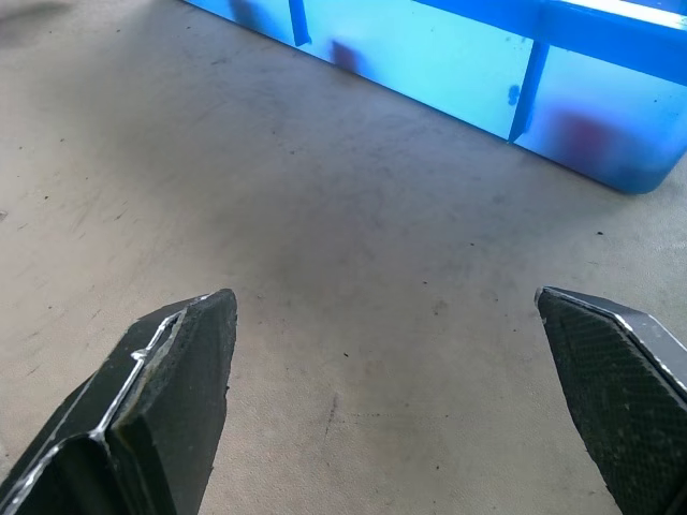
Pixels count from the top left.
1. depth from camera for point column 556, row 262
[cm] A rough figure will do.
Around 15 cm.
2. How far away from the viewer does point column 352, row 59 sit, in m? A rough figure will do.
0.22 m.
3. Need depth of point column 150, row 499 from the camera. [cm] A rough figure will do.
I'd estimate 6 cm.
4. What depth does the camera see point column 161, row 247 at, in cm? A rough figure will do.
The camera is 17 cm from point column 161, row 247.
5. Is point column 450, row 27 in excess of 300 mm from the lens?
no
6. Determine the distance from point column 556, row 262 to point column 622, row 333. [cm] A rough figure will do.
9 cm
